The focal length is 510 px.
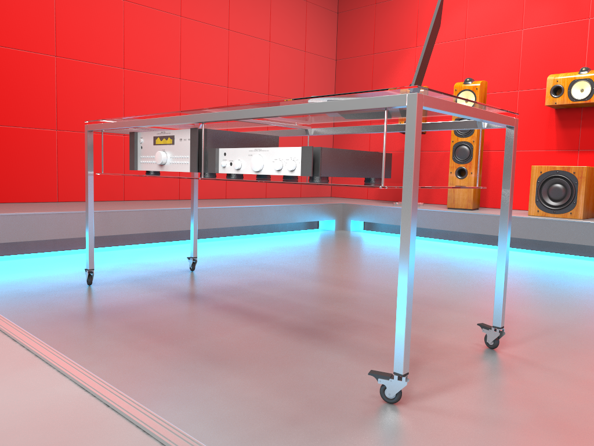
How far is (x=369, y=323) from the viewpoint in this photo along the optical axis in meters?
1.76

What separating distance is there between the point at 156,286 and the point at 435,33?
1.49 meters

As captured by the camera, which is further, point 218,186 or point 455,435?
point 218,186

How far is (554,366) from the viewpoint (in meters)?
1.40

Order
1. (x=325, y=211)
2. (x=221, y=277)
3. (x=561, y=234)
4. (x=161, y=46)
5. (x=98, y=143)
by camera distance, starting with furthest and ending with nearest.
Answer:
(x=325, y=211) > (x=161, y=46) > (x=98, y=143) > (x=561, y=234) > (x=221, y=277)

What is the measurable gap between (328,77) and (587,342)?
445 centimetres

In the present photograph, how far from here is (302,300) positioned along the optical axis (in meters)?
2.05

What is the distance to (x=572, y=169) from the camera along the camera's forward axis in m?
3.51

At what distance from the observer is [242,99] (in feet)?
15.6

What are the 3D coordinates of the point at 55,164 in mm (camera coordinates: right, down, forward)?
(-1685, -411, 3589)

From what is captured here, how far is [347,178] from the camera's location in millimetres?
5621

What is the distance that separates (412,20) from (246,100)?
70.7 inches

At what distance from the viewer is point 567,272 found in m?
2.88

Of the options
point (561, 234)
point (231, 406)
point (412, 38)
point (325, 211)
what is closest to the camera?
point (231, 406)

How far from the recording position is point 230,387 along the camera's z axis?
47.5 inches

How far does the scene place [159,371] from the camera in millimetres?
1283

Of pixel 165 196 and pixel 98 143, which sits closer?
pixel 98 143

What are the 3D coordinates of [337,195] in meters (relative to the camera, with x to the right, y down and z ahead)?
(0.45, -0.30, 5.73)

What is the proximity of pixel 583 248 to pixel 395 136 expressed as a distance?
7.20 ft

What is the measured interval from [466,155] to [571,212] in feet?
2.97

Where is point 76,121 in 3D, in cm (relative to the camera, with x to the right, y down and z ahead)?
(-157, -73, 367)

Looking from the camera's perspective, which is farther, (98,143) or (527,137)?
(527,137)

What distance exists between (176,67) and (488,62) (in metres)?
2.68
